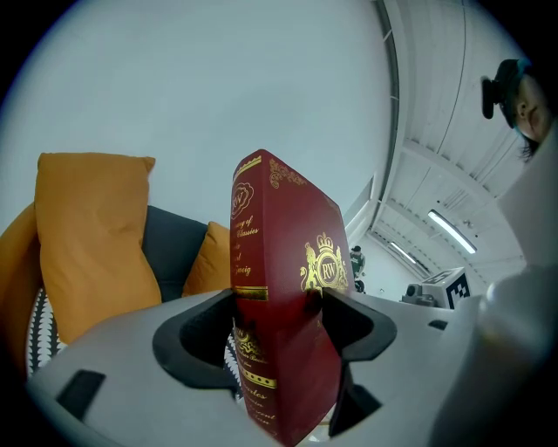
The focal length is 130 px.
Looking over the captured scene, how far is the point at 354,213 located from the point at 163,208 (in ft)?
9.77

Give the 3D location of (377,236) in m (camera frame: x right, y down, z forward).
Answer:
(3.812, 0.380, 4.349)

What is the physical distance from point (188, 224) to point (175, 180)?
7.36 inches

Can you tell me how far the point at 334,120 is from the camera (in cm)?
67.0

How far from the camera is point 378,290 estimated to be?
3856mm

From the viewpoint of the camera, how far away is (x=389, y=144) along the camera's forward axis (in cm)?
144.9

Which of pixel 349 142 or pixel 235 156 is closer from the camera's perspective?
pixel 235 156

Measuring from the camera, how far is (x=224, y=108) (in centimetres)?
35.8

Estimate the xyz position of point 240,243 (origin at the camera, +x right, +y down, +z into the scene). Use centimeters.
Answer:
(-2.4, 1.1, 8.3)

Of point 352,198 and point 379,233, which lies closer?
point 352,198

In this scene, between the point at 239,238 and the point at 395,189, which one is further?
the point at 395,189

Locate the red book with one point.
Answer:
[280,305]

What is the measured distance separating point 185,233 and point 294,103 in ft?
2.46

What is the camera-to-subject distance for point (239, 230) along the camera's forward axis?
8.5cm

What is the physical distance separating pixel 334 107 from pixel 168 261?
46.77 inches

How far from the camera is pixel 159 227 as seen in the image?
1.315ft

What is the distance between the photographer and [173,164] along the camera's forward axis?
1.213 ft

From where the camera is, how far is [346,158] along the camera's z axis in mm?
996
